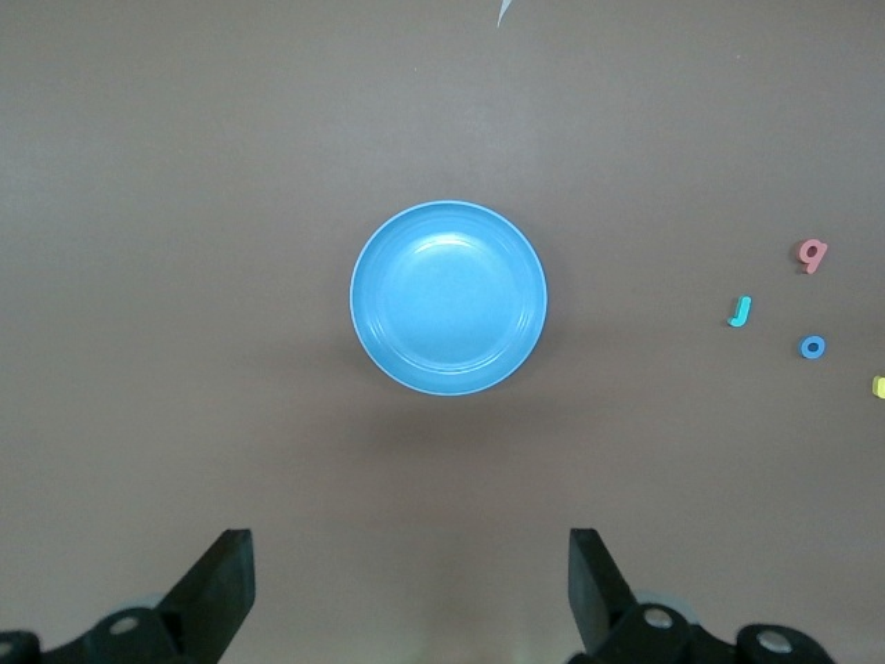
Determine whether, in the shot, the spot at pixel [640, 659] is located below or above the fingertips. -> below
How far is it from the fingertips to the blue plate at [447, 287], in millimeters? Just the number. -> 405
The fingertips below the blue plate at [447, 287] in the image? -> yes
